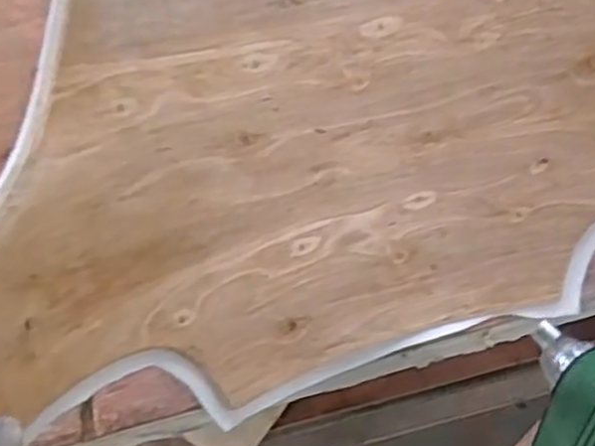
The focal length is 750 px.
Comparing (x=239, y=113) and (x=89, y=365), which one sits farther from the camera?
(x=239, y=113)

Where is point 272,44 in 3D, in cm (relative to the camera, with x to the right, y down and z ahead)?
(-1.9, -14.8, 62.9)

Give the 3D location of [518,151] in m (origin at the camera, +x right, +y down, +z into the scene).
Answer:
(0.196, -0.064, 0.639)

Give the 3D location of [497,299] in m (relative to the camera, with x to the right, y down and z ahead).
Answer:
(0.185, 0.071, 0.672)

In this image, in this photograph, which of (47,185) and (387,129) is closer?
(47,185)

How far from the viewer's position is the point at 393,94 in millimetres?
649

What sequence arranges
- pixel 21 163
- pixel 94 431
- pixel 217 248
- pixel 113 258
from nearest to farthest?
pixel 21 163 → pixel 113 258 → pixel 217 248 → pixel 94 431

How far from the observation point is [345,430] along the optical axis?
113.2 cm

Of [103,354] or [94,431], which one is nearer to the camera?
[103,354]

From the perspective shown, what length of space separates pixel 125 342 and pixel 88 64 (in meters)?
0.189

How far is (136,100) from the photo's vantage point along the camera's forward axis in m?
0.559

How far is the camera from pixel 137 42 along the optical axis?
566mm

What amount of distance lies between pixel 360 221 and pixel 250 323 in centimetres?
12.9

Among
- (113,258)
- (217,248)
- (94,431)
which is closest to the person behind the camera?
(113,258)

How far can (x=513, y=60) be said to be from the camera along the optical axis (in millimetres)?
621

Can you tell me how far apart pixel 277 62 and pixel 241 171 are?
0.097 m

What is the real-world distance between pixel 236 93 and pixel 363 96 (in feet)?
0.364

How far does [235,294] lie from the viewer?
0.609 m

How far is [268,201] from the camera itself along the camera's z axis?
2.063ft

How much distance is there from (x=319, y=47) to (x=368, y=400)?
2.126ft

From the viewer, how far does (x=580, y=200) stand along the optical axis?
0.627 metres

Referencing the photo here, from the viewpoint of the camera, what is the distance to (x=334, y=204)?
0.649 metres

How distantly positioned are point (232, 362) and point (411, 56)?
298 mm
